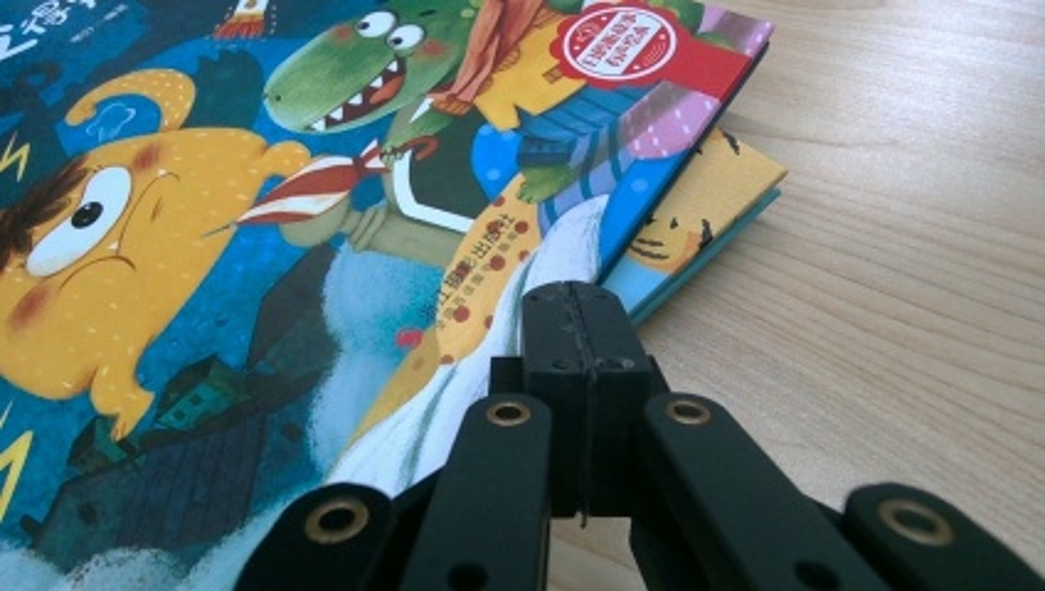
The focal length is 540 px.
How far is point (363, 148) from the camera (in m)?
0.153
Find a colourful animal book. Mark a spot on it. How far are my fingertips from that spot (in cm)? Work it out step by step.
Where the fingertips would meet: pixel (563, 336), depth ≈ 11.2 cm
Colourful animal book: pixel (723, 190), depth ≈ 13.1 cm
Ahead = object depth − fingertip depth = 13.1 − 11.2 = 1.9 cm
Right of the fingertips ≈ 4.1 cm
Down from the fingertips ≈ -3.4 cm
Straight-line distance = √(ahead² + right² + down²) = √(1.9² + 4.1² + (-3.4)²) = 5.7 cm
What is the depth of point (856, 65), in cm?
17.2
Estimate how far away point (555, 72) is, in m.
0.158
